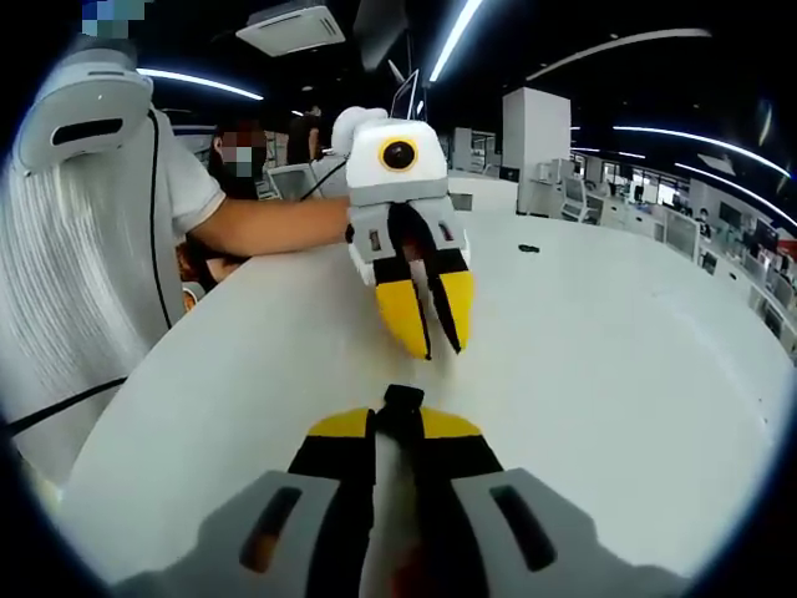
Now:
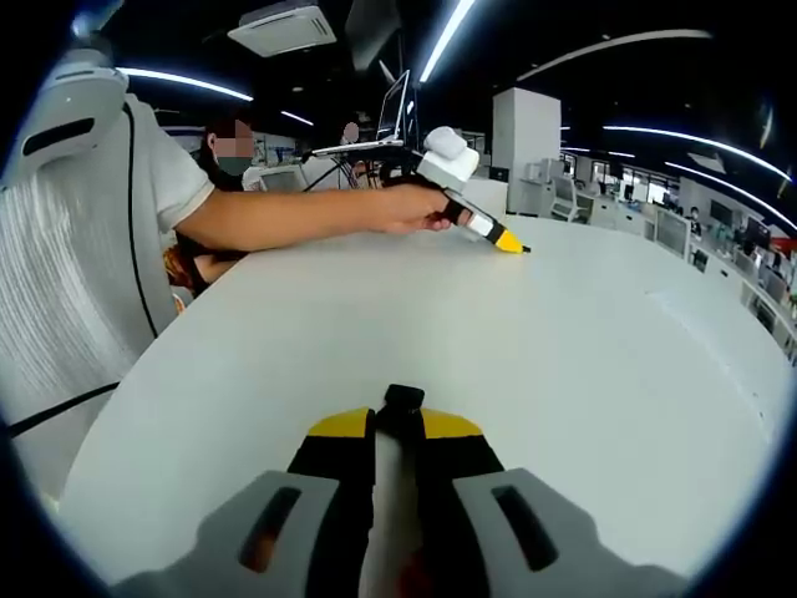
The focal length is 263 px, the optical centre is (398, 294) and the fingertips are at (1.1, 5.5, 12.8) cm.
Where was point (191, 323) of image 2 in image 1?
[197, 323]
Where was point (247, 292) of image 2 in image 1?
[255, 293]
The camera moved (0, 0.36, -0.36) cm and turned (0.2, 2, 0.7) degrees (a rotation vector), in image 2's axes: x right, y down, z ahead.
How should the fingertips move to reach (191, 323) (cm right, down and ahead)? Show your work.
In image 1: (197, 323)
Lens distortion: too large to triangulate
Estimated depth ≈ 20.3 cm
Right of the camera ≈ -20.9 cm
Down from the camera ≈ 2.9 cm
From the fingertips = (right, down, depth) − fingertips = (-20.9, 2.9, 20.3) − (1.1, 5.5, 12.8) = (-22.0, -2.6, 7.5) cm
If I closed now, would that point be between the fingertips? no
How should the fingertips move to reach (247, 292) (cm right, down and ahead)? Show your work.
In image 1: (255, 293)
Lens distortion: too large to triangulate
Estimated depth ≈ 25.9 cm
Right of the camera ≈ -16.9 cm
Down from the camera ≈ -0.3 cm
From the fingertips = (right, down, depth) − fingertips = (-16.9, -0.3, 25.9) − (1.1, 5.5, 12.8) = (-18.0, -5.8, 13.1) cm
If I closed now, would that point be between the fingertips? no
